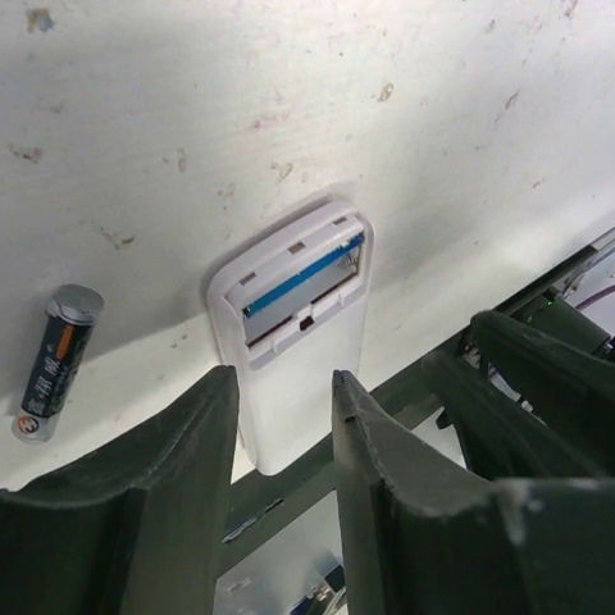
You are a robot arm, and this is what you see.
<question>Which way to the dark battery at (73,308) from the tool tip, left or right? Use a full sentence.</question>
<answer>To grasp the dark battery at (73,308), the jaws have to slide left.</answer>
